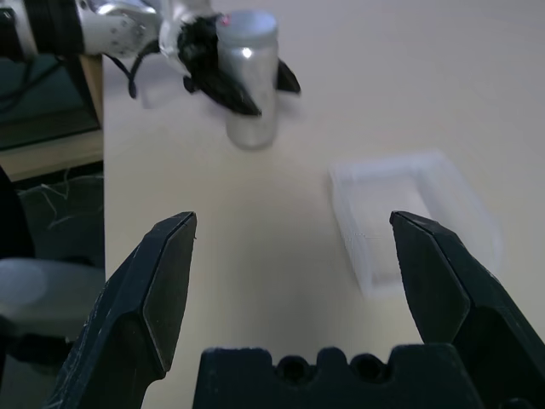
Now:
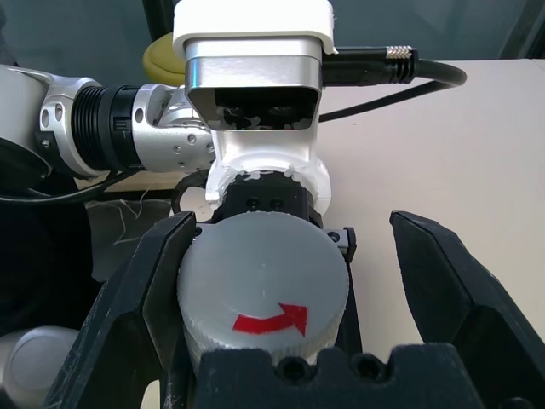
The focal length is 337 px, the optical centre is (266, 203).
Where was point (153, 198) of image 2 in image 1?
[79, 175]
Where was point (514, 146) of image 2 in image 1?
[384, 38]
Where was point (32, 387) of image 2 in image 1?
[22, 308]
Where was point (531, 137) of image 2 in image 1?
[395, 29]
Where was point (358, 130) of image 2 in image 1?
hidden
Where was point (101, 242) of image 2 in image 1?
[34, 229]
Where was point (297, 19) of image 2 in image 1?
out of view
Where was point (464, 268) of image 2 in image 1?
on the gripper
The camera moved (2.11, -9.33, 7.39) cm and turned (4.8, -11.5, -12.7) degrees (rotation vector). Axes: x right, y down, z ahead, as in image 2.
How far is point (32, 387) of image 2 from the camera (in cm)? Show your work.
Match in image 1: (22, 308)
Lens distortion: small
Without the rotation = (22, 308) rotated by (-4.8, 11.5, 12.7) degrees = (91, 281)
Parallax in y = 281 - 387 = -106 px
Pixels from centre = 281 - 203 = 78 px
Depth = (focal length · move down - pixels from centre · move ahead) / parallax = (337 · (-9.33) - 78 · 7.39) / (-106) = (-3144.21 - 576.42) / (-106) = -3720.63 / (-106) = 35.1 cm
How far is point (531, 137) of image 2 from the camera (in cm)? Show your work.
Match in image 1: (395, 29)
Lens distortion: small
Without the rotation = (395, 29) rotated by (-4.8, 11.5, 12.7) degrees = (510, 88)
Parallax in y = 88 - 137 = -49 px
Pixels from centre = 88 - 203 = -115 px
Depth = (focal length · move down - pixels from centre · move ahead) / parallax = (337 · (-9.33) - (-115) · 7.39) / (-49) = (-3144.21 - (-849.85)) / (-49) = -2294.36 / (-49) = 46.8 cm
